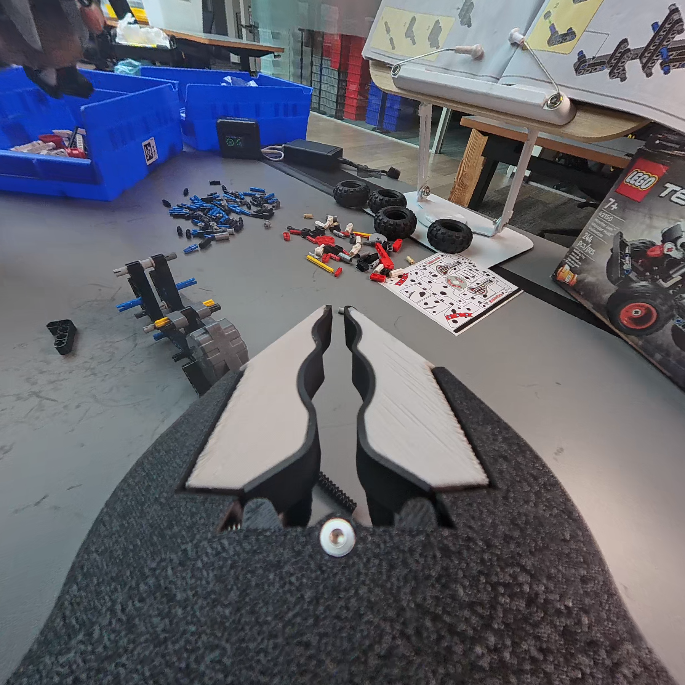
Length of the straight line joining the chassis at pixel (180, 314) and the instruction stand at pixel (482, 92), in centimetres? I'd say 35.3 cm.
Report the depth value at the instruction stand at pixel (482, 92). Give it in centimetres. 30.5 cm or so.
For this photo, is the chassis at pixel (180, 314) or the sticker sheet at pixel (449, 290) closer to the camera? The chassis is nearer the lens.
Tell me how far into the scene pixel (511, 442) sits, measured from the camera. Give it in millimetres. I'd say 73 mm.
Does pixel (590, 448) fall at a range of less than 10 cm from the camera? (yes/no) No
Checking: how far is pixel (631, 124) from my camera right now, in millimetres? 256 mm, roughly.
